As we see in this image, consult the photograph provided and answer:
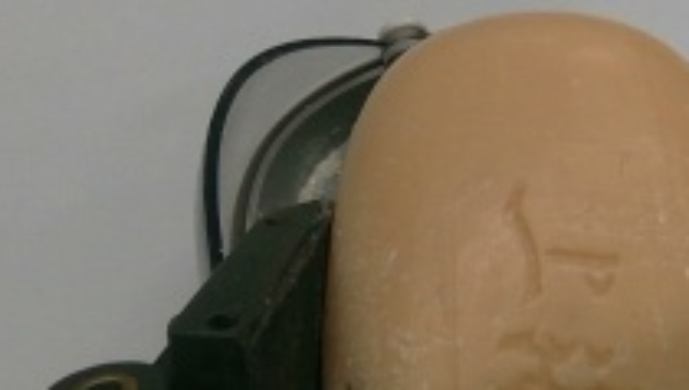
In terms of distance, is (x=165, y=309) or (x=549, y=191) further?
(x=165, y=309)

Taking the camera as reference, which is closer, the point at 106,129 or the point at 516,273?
the point at 516,273

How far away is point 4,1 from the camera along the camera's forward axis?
0.705 feet

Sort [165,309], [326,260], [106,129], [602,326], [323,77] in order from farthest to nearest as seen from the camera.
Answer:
1. [106,129]
2. [165,309]
3. [323,77]
4. [326,260]
5. [602,326]

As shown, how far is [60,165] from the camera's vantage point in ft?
0.620

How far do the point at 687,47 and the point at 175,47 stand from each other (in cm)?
13.8

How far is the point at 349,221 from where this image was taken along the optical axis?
0.086 meters

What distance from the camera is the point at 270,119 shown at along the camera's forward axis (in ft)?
0.451

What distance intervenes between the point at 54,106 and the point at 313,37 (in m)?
0.068

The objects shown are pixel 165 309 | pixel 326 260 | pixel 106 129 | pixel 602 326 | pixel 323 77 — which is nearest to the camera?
pixel 602 326

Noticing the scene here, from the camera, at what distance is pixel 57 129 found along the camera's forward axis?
194 millimetres

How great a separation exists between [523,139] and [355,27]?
4.96 inches

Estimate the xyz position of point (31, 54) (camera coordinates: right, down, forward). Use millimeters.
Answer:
(-81, -37, 206)

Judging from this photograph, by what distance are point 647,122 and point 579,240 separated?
18 millimetres

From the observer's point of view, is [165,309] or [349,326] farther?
[165,309]

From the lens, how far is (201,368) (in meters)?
0.069

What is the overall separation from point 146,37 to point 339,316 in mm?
144

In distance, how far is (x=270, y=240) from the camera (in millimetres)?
87

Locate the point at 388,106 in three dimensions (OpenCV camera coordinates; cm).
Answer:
(0.6, -1.1, 9.1)

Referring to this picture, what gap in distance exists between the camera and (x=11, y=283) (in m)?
0.176

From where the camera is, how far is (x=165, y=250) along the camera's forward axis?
0.175m

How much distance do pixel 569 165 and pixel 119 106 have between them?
0.475 ft

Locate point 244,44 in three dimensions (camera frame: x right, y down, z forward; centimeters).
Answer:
(-2.6, -4.0, 19.9)
